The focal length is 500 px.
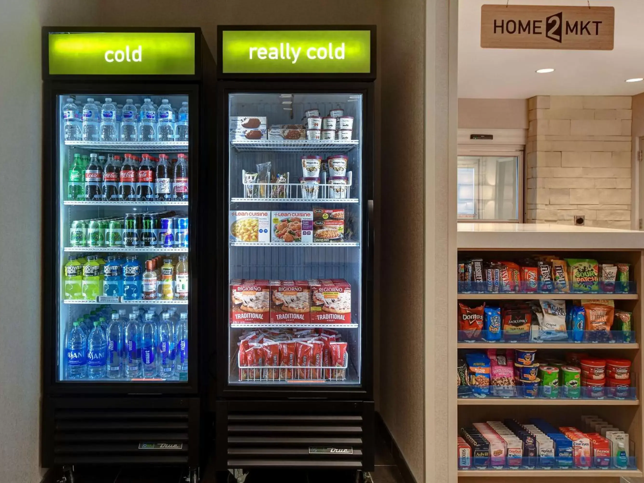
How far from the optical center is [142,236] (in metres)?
2.61

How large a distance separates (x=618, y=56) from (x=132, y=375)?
5647mm

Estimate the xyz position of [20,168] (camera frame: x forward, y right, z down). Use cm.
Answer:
(224, -135, -32)

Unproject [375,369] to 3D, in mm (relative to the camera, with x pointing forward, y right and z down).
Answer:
(3336, 354, 847)

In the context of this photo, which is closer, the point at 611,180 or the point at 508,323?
the point at 508,323

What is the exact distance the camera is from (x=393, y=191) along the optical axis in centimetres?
291

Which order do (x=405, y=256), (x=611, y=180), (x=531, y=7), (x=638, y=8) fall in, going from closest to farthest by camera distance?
(x=531, y=7)
(x=405, y=256)
(x=638, y=8)
(x=611, y=180)

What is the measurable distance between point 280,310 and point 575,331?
58.6 inches

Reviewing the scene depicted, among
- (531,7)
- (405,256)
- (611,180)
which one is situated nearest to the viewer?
(531,7)

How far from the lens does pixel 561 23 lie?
88.5 inches

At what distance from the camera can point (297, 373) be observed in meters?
2.60

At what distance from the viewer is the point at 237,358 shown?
2.68 metres

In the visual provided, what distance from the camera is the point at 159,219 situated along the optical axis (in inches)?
104

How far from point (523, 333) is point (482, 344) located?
0.24 m

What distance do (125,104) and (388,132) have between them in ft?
4.92

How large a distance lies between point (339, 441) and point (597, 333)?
1.38 metres

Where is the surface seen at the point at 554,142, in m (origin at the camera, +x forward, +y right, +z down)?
(7.18, 3.30, -1.41)

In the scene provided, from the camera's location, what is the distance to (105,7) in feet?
10.1

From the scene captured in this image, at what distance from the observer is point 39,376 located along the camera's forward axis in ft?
8.00

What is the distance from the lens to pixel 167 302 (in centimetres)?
252

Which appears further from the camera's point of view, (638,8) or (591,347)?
(638,8)

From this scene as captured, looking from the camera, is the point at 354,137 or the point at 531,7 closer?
the point at 531,7

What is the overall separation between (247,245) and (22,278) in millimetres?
1026
